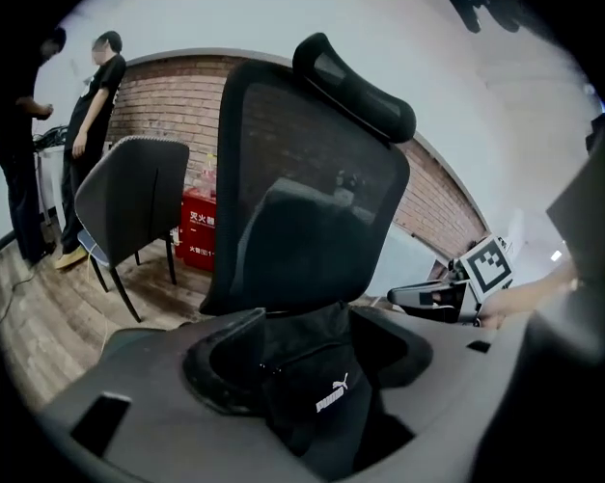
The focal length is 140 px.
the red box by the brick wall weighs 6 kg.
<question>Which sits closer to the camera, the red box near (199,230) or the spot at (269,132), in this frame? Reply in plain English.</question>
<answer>The spot at (269,132) is the nearer one.</answer>
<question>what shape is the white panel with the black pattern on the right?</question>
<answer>it's roughly square.</answer>
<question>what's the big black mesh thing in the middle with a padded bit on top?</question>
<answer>that's an office chair with a headrest.</answer>
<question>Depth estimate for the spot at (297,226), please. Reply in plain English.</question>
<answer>The depth is 11.1 inches.</answer>
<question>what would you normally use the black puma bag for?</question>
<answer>it's normally used for carrying personal belongings around.</answer>
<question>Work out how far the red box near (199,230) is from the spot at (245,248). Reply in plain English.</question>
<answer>I'd say 29.7 inches.</answer>
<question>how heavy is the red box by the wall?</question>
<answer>6 kg</answer>
